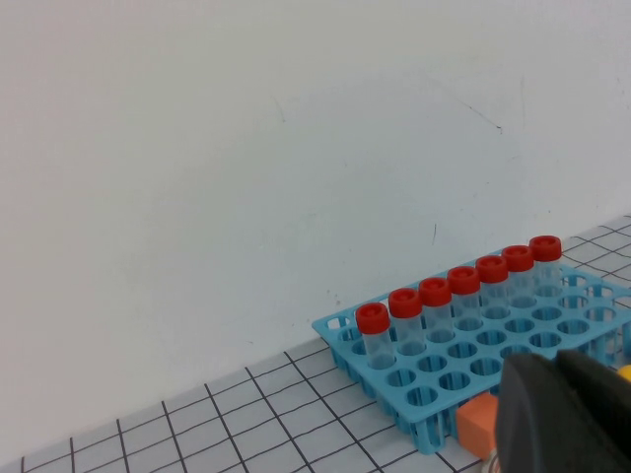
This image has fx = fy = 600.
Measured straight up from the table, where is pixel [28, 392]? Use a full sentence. Relative to the table, the height of pixel [28, 392] is 2.5 in.
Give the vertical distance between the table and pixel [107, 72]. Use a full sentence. Measured up from the table, pixel [107, 72] is at 13.6 in.
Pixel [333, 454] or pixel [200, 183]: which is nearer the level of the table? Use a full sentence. Of pixel [333, 454] and pixel [200, 183], pixel [333, 454] is lower.
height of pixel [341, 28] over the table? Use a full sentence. Measured up from the table, pixel [341, 28] is at 13.5 in.
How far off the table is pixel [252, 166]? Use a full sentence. Measured up from the table, pixel [252, 166] is at 8.9 in.
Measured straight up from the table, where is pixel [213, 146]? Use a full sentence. Relative to the table, the height of pixel [213, 146] is 10.1 in.
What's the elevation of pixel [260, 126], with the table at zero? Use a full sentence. Pixel [260, 126] is 10.4 in above the table.
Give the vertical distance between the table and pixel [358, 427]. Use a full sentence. Measured up from the table, pixel [358, 427] is at 0.0 in.
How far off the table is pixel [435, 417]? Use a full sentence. Measured up from the table, pixel [435, 417] is at 1.4 in.
